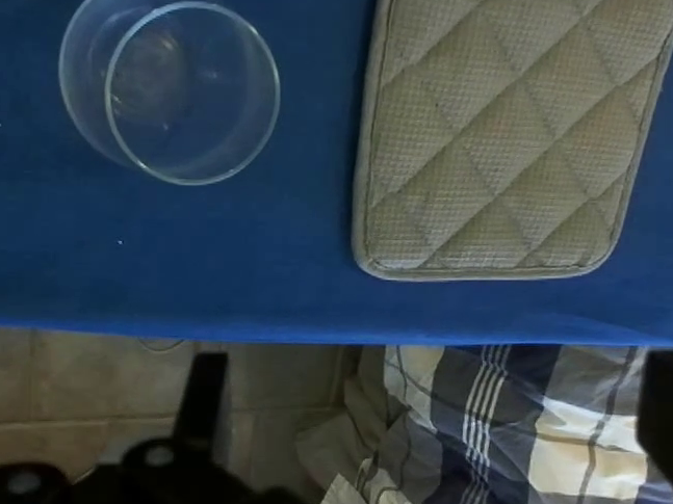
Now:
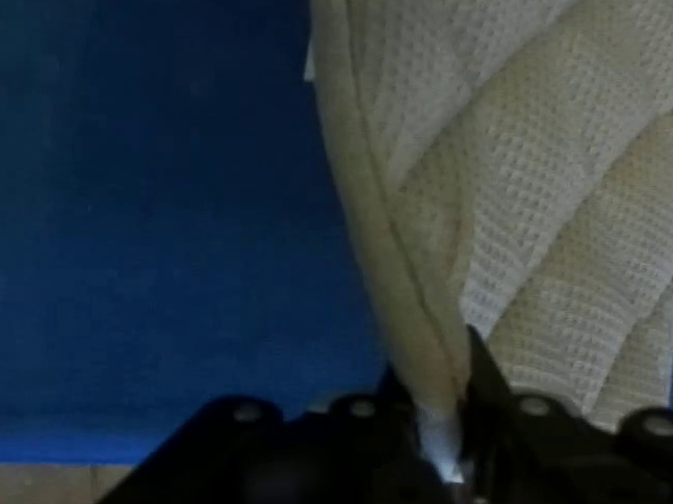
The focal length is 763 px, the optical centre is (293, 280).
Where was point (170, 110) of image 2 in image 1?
[341, 142]
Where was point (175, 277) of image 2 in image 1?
[327, 238]
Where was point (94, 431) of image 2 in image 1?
[268, 325]
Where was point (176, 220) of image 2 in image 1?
[333, 205]
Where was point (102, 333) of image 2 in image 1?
[281, 269]
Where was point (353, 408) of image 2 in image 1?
on the gripper
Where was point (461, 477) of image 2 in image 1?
on the gripper
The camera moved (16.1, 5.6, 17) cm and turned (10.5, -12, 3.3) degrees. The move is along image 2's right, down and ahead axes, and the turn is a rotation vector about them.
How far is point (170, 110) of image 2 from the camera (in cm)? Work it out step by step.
In image 1: (341, 142)
Lens distortion: small
With the camera's turn undone = (341, 142) rotated by (-10.5, 12, -3.3) degrees = (500, 274)
Disparity in x = 500 − 170 = 330 px
Pixels from centre = 500 − 293 = 207 px
Depth = (focal length × move right − pixels from centre × move ahead) ÷ disparity = (763 × 16.1 − 207 × 17) ÷ 330 = (12284.3 − 3519) ÷ 330 = 8765.3 ÷ 330 = 26.6 cm
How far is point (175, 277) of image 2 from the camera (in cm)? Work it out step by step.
In image 1: (327, 238)
Lens distortion: small
With the camera's turn undone = (327, 238) rotated by (-10.5, 12, -3.3) degrees = (494, 373)
Disparity in x = 494 − 175 = 319 px
Pixels from centre = 494 − 293 = 201 px
Depth = (focal length × move right − pixels from centre × move ahead) ÷ disparity = (763 × 16.1 − 201 × 17) ÷ 319 = (12284.3 − 3417) ÷ 319 = 8867.3 ÷ 319 = 27.8 cm
